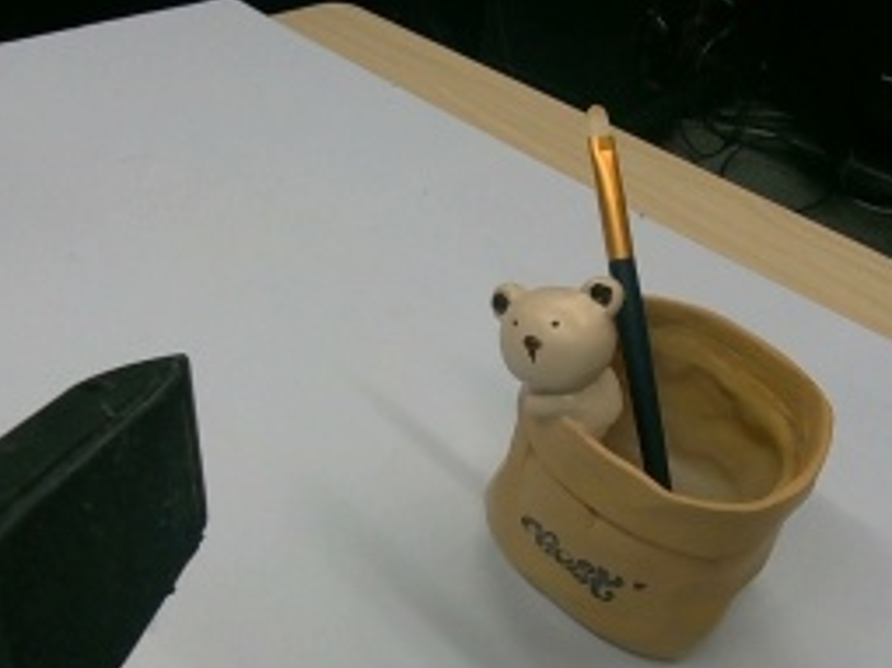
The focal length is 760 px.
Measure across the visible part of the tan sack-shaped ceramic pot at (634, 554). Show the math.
Real span ≈ 9.4 cm
Opposite edges: (552, 600), (760, 341)
Span in pixels = √((760 − 552)² + (600 − 341)²) = 332 px
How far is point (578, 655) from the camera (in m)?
0.219
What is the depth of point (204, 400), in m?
0.284
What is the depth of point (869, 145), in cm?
185.2
